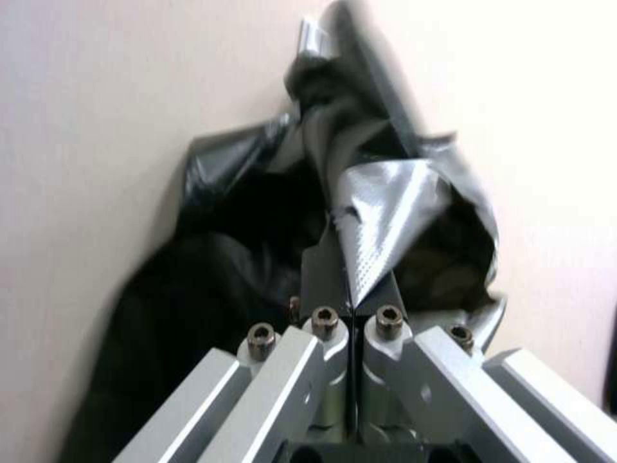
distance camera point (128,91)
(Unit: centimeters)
31.5 cm, roughly.
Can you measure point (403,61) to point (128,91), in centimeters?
Close to 39.3 cm.
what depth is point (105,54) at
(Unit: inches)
Estimated at 12.0 in.
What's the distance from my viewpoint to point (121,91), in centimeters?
Roughly 31.2 cm from the viewpoint.
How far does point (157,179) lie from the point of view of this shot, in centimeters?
Depth: 33.3 cm.
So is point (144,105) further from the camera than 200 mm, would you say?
Yes.
